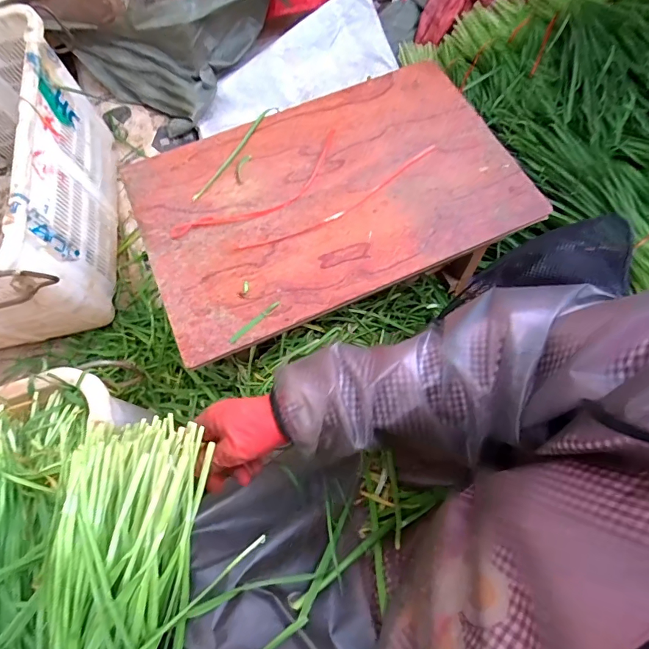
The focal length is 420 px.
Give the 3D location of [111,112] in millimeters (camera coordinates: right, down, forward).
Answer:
(-648, -646, 1287)

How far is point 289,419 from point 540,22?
1.33 meters

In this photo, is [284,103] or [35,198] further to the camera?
[284,103]

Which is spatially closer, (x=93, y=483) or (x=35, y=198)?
(x=93, y=483)

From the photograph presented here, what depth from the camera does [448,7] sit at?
4.094ft

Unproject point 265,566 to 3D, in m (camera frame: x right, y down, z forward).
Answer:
(-0.056, 0.227, 0.397)

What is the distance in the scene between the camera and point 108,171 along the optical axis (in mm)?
1179

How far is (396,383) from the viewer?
378 millimetres

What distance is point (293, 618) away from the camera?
0.38 meters

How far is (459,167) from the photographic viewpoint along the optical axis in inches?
27.64

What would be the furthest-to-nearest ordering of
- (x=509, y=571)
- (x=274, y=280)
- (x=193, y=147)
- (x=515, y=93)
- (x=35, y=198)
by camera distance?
1. (x=515, y=93)
2. (x=35, y=198)
3. (x=193, y=147)
4. (x=274, y=280)
5. (x=509, y=571)

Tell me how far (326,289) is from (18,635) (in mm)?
539

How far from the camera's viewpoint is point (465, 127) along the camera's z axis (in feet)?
2.37

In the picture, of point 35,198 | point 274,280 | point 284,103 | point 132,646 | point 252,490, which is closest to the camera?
point 132,646

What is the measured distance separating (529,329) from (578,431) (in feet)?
0.30

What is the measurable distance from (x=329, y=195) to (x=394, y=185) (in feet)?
0.35

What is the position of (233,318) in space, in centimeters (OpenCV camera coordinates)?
(-13.0, -0.9, 60.6)

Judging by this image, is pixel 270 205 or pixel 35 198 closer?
pixel 270 205

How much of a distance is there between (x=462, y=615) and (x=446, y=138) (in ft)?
2.26

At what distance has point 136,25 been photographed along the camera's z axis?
1178mm

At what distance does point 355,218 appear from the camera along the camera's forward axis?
672mm

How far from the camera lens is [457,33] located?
4.101 ft

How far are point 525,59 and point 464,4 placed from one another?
0.27 m
